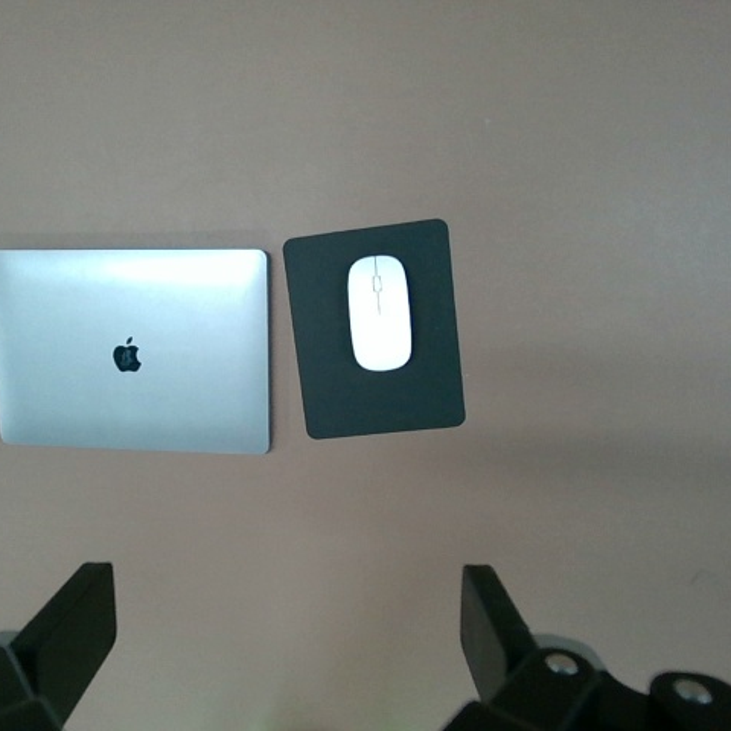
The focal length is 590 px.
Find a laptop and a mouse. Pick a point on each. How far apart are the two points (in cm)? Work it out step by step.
Laptop: pixel (125, 349), depth ≈ 61.9 cm
Mouse: pixel (378, 305), depth ≈ 57.6 cm
Gap across the image ≈ 26.4 cm
Depth gap = 61.9 - 57.6 = 4.3 cm
Total distance = √(gap across the image² + depth gap²) = √(26.4² + 4.3²) = 26.7 cm
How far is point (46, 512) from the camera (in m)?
0.67
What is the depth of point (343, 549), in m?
0.64
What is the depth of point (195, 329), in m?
0.61
